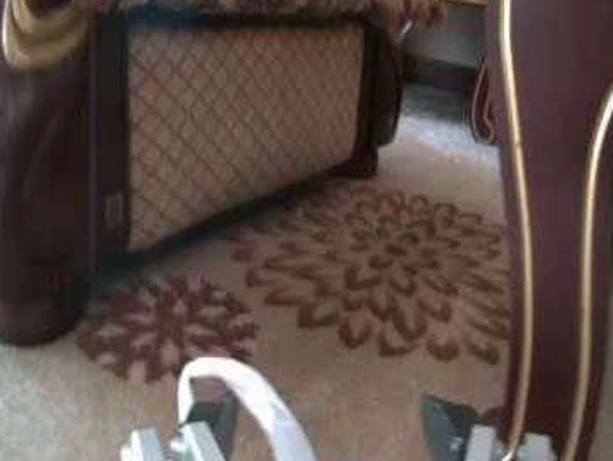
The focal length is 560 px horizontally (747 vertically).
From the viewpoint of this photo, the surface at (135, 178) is 0.68 m away.
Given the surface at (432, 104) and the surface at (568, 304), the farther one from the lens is the surface at (432, 104).
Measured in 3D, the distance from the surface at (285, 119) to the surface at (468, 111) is 1.31 m.
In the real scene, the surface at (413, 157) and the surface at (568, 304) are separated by 1.06 m, point to point.
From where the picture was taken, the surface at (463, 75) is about 2.40 m away.
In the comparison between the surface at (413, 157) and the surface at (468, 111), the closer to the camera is the surface at (413, 157).
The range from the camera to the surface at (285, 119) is 0.93 m.
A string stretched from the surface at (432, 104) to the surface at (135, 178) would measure 1.61 m.
